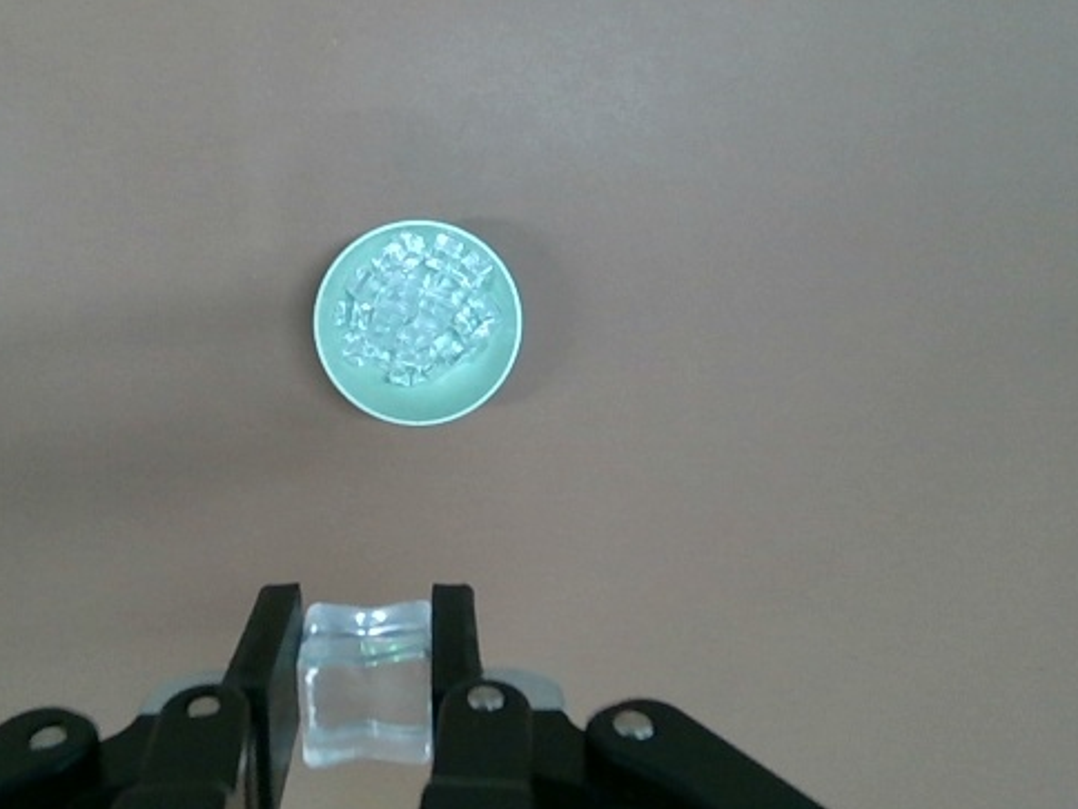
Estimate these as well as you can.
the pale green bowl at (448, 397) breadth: 0.135m
